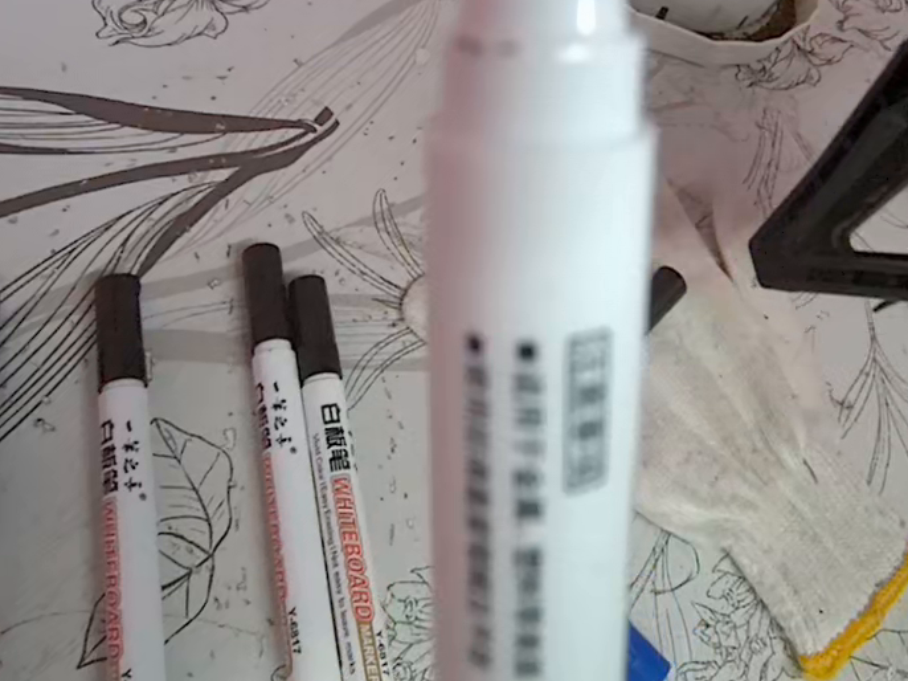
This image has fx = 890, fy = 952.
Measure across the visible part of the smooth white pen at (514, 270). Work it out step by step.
Actual size ≈ 1.3 cm
Edges: (428, 270), (649, 270)
Size in the image = 649 - 428 = 221 px
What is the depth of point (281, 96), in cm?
34.3
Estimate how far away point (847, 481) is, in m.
0.34
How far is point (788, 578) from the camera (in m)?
0.31
